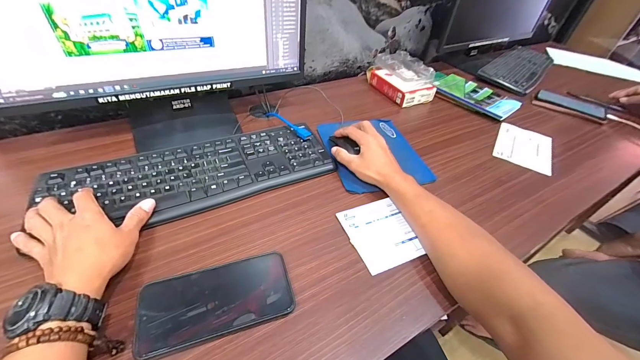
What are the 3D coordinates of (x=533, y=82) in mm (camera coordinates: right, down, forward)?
(632, -290, 824)

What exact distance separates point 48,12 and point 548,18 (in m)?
1.686

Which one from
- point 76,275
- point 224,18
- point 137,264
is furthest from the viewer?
point 224,18

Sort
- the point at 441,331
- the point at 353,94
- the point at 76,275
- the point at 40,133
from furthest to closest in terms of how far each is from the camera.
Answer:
the point at 441,331
the point at 353,94
the point at 40,133
the point at 76,275

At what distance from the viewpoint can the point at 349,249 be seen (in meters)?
0.385

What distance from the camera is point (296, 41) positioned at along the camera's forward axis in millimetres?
548

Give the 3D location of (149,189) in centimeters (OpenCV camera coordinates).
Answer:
(-25.2, 1.4, 40.9)

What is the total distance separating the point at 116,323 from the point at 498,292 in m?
0.403

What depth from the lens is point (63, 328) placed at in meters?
0.232

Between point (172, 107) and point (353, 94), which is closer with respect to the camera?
point (172, 107)

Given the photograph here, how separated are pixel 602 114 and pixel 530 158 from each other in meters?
0.353

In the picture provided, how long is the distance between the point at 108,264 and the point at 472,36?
1175 millimetres

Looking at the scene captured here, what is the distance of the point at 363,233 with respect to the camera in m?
0.405

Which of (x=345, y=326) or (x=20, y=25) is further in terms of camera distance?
(x=20, y=25)

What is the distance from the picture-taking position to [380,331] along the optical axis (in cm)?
31.4

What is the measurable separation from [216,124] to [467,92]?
2.144 ft

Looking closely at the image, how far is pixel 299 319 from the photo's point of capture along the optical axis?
312mm

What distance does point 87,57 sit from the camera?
0.419 metres

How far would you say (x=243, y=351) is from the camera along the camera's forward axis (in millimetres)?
285

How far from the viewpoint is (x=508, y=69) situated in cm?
87.9

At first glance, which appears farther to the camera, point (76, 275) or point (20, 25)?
point (20, 25)

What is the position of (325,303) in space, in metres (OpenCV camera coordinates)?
(0.007, 0.146, 0.328)

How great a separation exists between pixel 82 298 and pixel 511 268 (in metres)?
0.425
